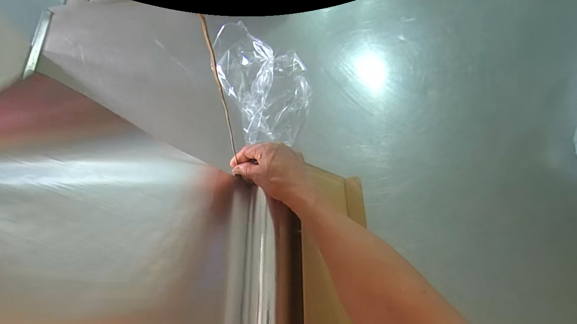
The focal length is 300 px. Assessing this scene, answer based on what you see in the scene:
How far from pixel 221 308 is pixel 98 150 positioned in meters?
0.251

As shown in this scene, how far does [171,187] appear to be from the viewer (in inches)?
15.30

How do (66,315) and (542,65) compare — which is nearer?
(66,315)

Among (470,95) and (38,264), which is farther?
(470,95)

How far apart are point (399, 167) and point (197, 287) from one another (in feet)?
1.385

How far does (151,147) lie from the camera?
1.226 feet

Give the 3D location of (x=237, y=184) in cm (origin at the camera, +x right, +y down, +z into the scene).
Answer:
(-9.1, 3.9, 53.8)

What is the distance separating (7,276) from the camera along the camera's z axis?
239 millimetres

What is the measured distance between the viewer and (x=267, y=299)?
17.50 inches

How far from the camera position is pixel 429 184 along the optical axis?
58.5 cm

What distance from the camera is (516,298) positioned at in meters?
0.529

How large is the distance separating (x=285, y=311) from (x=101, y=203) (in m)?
0.289

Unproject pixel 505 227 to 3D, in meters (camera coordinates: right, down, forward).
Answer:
(0.400, 0.121, 0.560)

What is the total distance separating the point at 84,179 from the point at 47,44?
77.9cm

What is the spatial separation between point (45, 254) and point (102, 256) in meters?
0.048

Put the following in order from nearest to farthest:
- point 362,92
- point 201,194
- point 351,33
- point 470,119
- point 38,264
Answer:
point 38,264 < point 201,194 < point 470,119 < point 362,92 < point 351,33

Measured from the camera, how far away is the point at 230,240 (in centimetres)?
46.9

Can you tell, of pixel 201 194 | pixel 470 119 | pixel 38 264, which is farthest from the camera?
pixel 470 119

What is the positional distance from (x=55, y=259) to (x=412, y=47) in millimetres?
789

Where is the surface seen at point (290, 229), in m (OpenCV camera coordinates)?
(0.004, 0.111, 0.499)

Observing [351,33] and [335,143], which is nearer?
[335,143]

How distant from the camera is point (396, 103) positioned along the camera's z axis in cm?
66.7

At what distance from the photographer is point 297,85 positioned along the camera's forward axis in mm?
696
